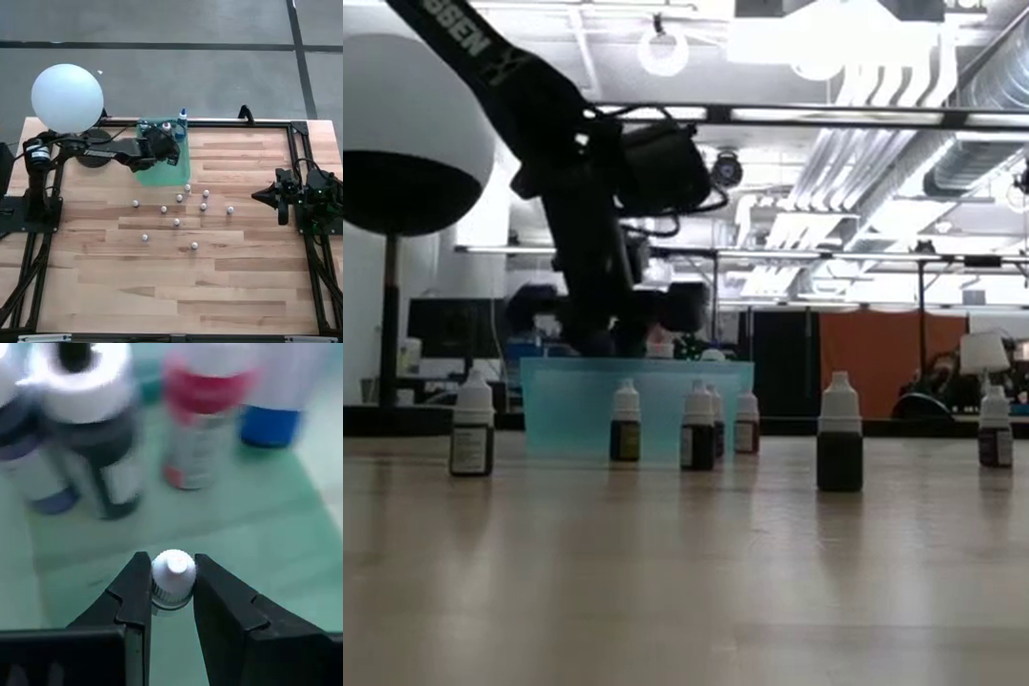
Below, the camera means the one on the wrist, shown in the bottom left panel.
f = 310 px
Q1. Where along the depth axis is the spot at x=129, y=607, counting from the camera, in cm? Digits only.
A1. 6.7

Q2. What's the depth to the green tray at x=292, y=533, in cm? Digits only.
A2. 17.7

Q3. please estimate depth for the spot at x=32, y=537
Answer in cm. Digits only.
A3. 16.9

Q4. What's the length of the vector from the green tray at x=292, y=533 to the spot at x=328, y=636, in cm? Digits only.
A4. 14.6

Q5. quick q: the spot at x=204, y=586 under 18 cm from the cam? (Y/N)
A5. Y

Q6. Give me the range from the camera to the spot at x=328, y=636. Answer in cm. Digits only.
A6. 3.9

